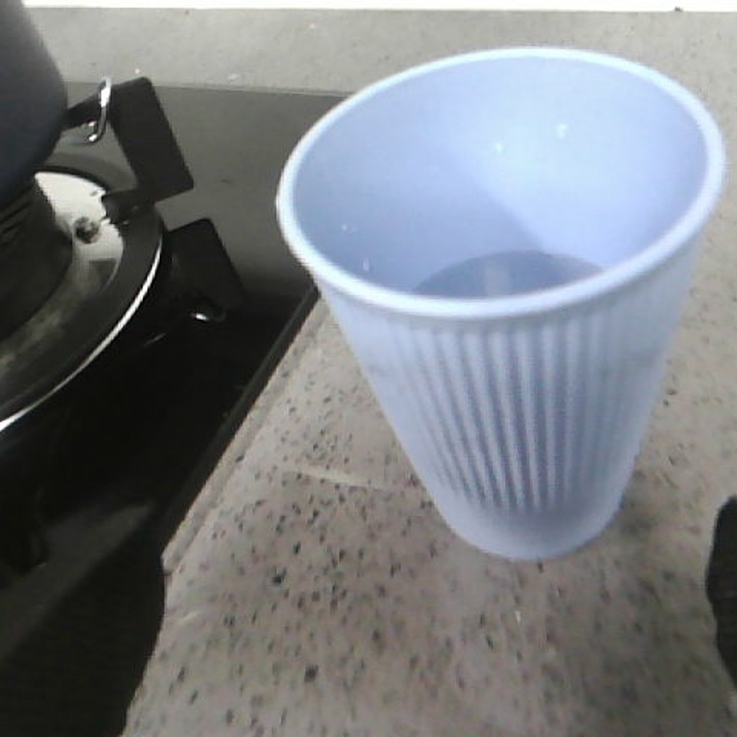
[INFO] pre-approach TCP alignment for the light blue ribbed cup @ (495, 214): Right by 0.013 meters / up by 0.038 meters
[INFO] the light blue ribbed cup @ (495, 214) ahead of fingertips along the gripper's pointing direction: 0.085 meters
